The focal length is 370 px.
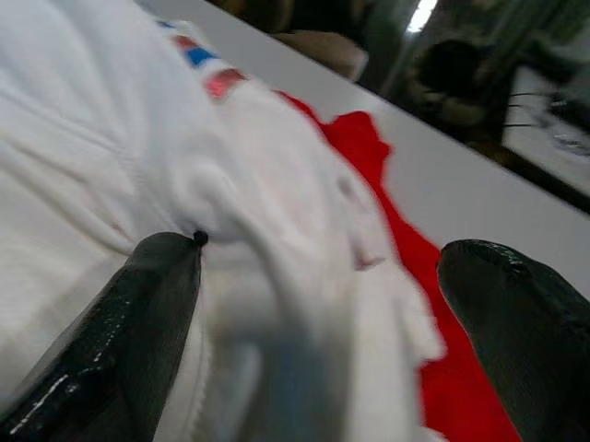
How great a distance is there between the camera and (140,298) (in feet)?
0.220

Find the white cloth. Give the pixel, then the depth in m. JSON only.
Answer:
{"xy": [112, 138], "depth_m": 0.103}

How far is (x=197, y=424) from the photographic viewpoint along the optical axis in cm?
9.0

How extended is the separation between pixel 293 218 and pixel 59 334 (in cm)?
6.1

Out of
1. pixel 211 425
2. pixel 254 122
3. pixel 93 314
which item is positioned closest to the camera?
pixel 93 314

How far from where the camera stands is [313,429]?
3.65 inches

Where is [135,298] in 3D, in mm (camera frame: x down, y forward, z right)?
(15, 66, -29)

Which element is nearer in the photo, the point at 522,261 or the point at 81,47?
the point at 522,261

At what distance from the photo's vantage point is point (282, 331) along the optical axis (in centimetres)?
9.7

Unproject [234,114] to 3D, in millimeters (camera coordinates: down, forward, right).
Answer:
(-33, 120, -20)

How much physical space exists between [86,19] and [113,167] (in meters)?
0.048

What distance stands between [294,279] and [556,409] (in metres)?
0.058

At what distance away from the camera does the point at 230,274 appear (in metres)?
0.100

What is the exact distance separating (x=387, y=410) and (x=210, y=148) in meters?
0.087

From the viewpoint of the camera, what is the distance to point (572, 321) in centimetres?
6.4

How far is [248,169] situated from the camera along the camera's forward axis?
0.104 meters

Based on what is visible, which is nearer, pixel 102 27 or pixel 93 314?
pixel 93 314

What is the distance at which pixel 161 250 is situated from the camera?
0.083 m
